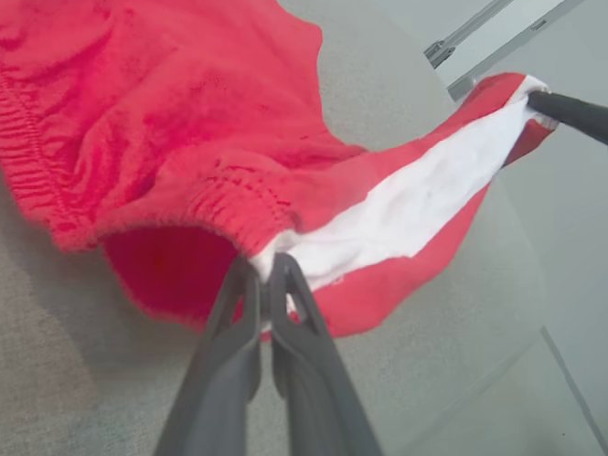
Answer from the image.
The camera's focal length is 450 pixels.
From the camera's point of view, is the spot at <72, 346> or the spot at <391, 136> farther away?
the spot at <391, 136>
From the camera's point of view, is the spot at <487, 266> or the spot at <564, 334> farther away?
the spot at <564, 334>
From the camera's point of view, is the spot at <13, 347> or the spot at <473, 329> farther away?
the spot at <473, 329>
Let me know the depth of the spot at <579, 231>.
1.063m
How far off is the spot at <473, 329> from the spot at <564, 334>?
0.860m
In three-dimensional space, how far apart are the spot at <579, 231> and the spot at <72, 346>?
1.147m
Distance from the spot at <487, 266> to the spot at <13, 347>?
0.449m
